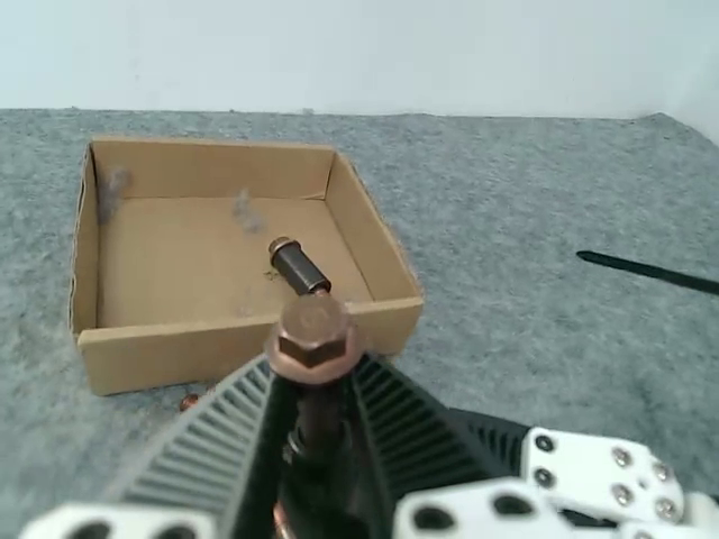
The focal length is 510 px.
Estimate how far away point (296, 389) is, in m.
0.11
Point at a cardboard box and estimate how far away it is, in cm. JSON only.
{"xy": [206, 309], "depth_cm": 26.9}
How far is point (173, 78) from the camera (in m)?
0.40
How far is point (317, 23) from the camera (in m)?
0.41
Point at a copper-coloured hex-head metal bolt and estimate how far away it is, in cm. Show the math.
Pixel: (312, 348)
Opposite edges: (269, 362), (350, 321)
Span in pixels = sqrt((350 - 269)^2 + (362 - 321)^2) = 91 px
Physical span ≈ 2.0 cm
Distance = focal length * physical span / span in pixels = 510 * 2.0 / 91 = 11.2 cm
